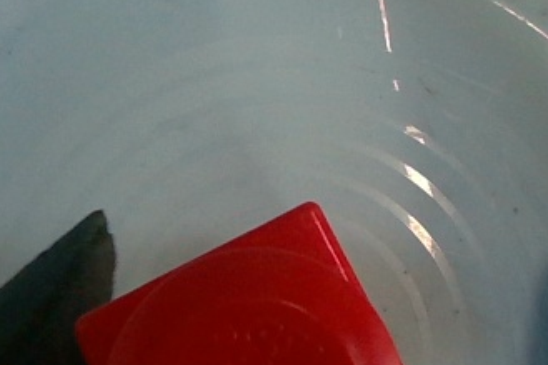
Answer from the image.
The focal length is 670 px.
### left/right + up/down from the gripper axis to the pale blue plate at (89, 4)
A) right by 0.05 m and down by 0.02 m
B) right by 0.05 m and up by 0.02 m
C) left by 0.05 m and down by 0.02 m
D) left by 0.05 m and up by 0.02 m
D) left by 0.05 m and up by 0.02 m

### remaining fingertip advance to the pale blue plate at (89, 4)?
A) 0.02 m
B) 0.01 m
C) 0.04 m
C) 0.04 m

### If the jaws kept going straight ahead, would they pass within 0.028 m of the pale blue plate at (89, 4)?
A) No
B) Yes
A) No

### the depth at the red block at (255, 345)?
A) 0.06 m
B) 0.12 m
A) 0.06 m

